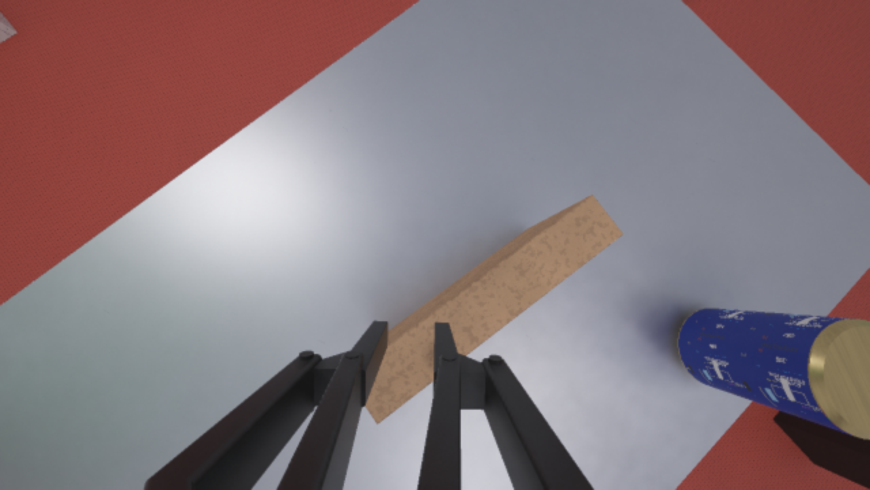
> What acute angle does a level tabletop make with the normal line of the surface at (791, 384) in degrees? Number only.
0
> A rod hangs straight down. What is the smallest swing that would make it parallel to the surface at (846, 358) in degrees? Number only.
90
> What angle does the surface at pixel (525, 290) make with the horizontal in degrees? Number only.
0
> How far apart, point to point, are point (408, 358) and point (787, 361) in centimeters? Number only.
25.7
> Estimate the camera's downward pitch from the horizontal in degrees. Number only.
82
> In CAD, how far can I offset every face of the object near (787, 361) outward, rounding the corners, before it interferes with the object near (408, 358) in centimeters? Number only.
14.6
